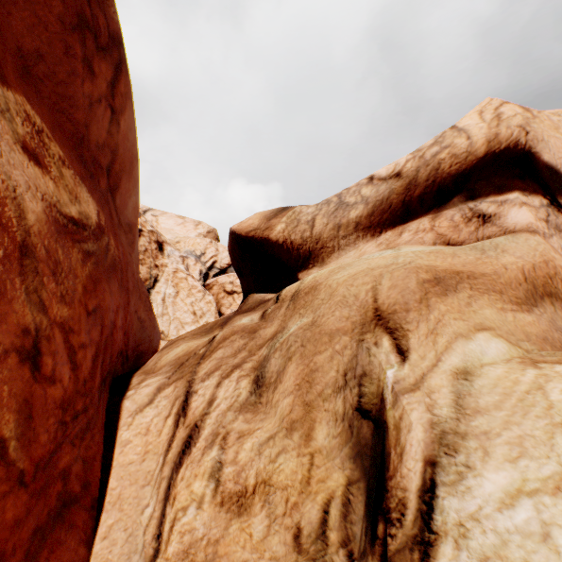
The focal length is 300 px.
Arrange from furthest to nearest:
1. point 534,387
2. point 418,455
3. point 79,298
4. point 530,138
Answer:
point 530,138, point 79,298, point 534,387, point 418,455

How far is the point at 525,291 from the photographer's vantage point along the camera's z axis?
410cm

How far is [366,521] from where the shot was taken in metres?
2.82

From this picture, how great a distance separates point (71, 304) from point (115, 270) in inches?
69.3

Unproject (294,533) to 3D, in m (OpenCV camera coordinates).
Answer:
(0.14, 2.70, 3.18)

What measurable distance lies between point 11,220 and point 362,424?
13.2 feet

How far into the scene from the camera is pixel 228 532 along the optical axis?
11.0 feet

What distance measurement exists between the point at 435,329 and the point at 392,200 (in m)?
3.30

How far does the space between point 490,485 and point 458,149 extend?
525cm

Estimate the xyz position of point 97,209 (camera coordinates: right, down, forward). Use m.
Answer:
(-2.94, -1.15, 4.88)

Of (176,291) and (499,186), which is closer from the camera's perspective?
(499,186)

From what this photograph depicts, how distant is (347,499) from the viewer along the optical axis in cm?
308

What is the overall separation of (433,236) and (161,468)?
5703 millimetres

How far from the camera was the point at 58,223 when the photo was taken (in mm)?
3522

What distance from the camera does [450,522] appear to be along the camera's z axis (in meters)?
2.04

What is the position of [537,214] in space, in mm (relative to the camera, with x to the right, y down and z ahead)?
(4322, -1106, 5105)

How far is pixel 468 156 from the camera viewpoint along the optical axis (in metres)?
5.34

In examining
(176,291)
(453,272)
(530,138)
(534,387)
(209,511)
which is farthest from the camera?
(176,291)

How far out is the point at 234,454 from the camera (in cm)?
352

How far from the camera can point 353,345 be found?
12.0 ft

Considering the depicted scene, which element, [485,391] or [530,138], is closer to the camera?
[485,391]

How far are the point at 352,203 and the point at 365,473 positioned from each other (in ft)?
15.8

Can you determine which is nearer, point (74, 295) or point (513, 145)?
point (74, 295)
